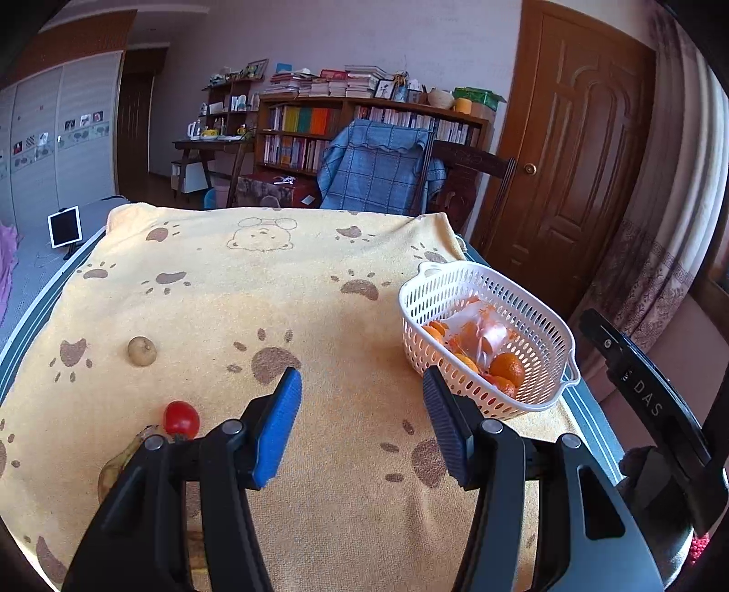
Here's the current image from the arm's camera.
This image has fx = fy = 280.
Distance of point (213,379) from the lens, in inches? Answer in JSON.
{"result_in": 8.1}
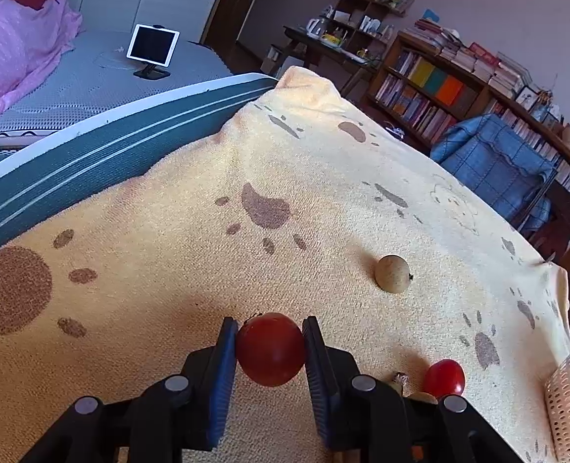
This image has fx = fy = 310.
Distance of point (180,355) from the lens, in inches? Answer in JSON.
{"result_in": 4.8}
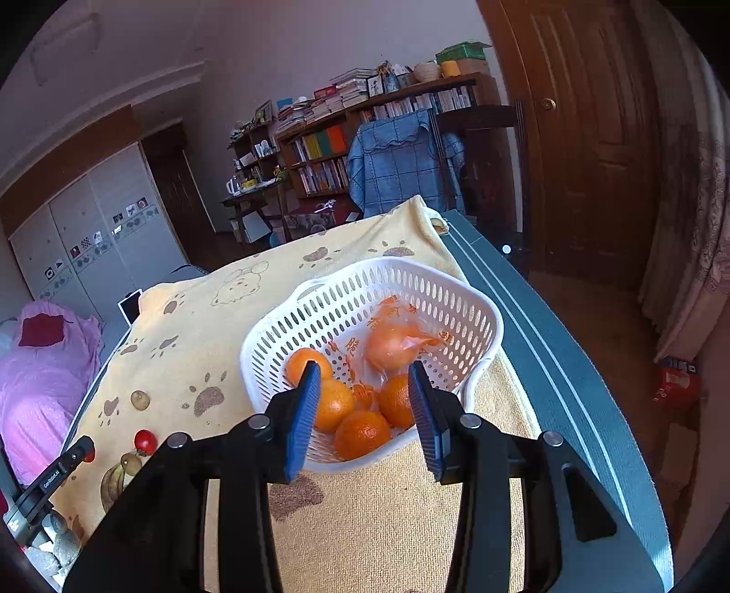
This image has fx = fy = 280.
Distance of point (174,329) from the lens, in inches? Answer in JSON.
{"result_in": 16.0}
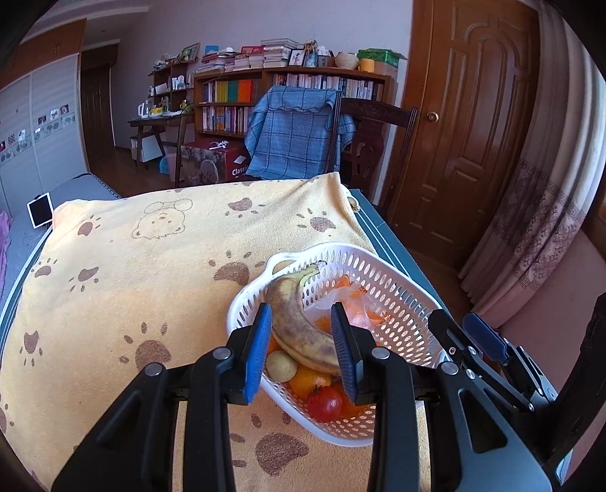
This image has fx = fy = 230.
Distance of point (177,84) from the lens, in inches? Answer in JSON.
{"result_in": 66.6}
